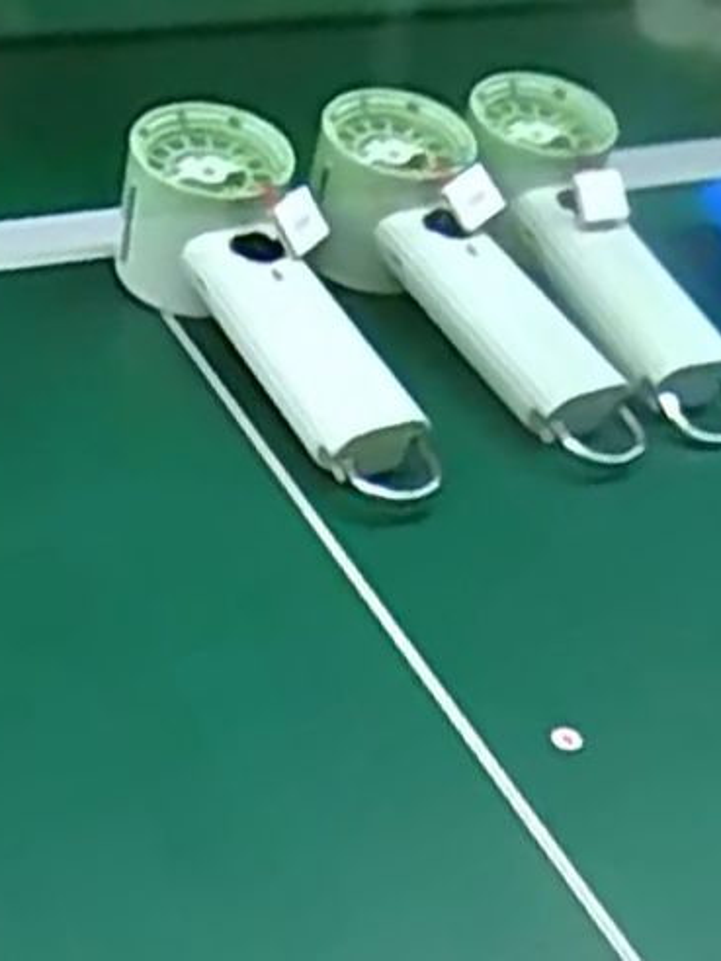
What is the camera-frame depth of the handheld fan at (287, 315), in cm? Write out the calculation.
Opposite edges: (171, 101), (370, 498)
Actual size across the view: about 16.3 cm
Size in pixels = sqrt((370 - 171)^2 + (498 - 101)^2) = 444 px
Focal length: about 1500 px
Distance = focal length * actual size / size in pixels = 1500 * 16.3 / 444 = 55.1 cm
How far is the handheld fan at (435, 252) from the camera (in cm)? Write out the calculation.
Opposite edges: (356, 89), (589, 463)
Actual size across the view: about 17.4 cm
Size in pixels = sqrt((589 - 356)^2 + (463 - 89)^2) = 441 px
Distance = focal length * actual size / size in pixels = 1500 * 17.4 / 441 = 59.2 cm
